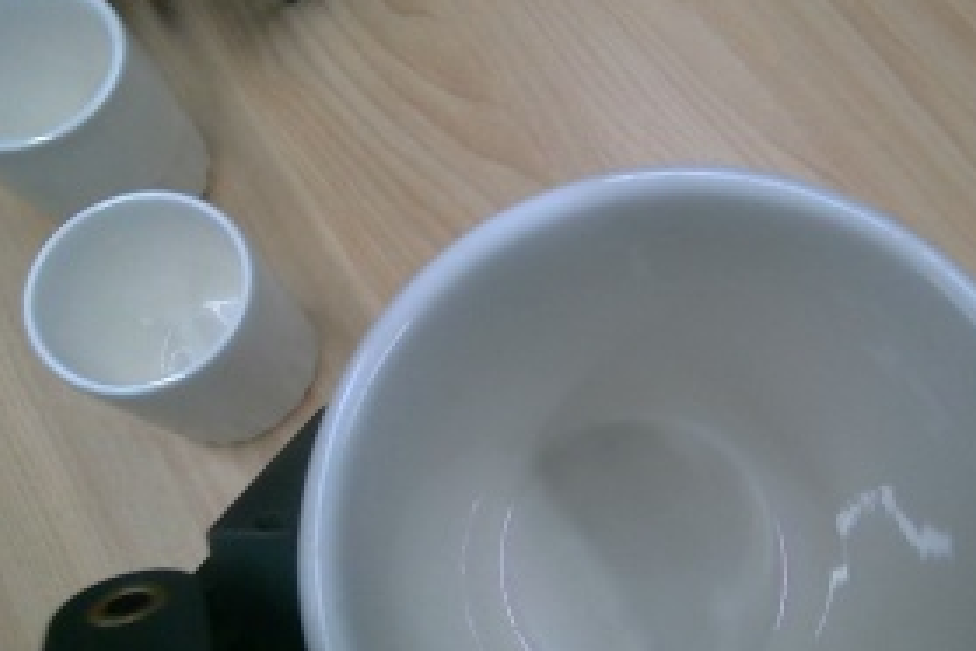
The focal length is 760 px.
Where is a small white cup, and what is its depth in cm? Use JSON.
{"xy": [166, 320], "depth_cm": 25.6}
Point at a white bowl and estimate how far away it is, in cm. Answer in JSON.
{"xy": [704, 537], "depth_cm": 10.1}
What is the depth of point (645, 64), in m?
0.321
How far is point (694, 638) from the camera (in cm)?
9.7
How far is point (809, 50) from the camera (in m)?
0.328
